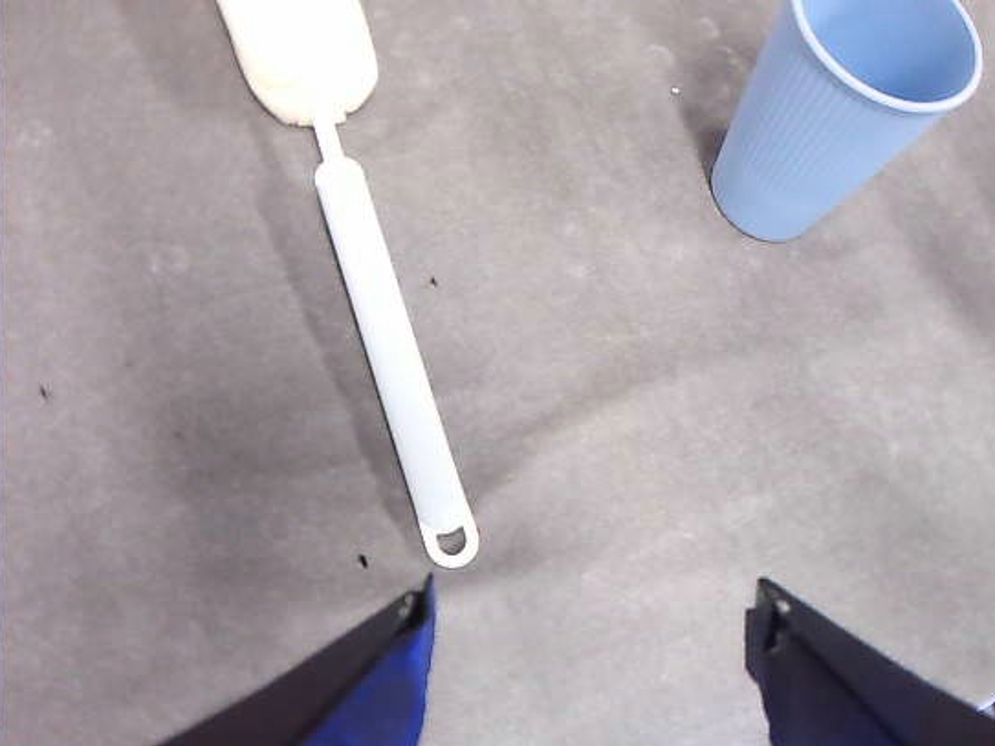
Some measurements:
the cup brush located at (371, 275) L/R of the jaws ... Left.
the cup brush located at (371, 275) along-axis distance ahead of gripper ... 216 millimetres.
